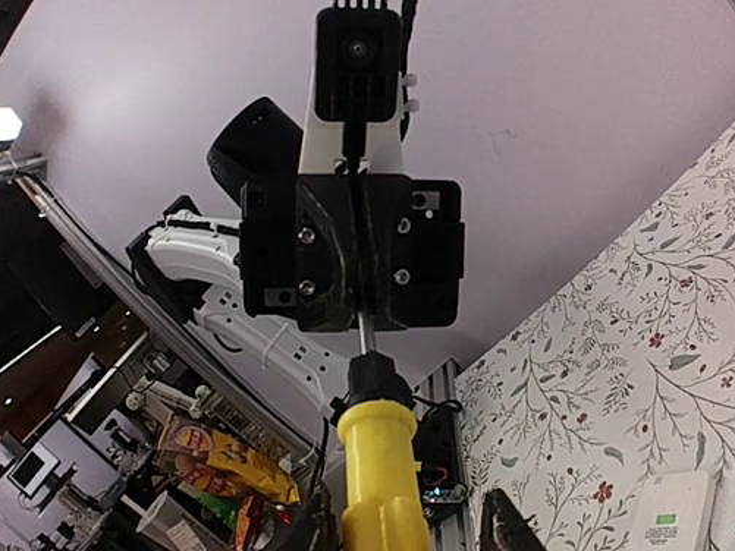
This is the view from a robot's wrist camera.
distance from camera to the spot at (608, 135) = 0.635 m
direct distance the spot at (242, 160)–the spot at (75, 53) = 0.619 m
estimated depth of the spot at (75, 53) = 0.655 m
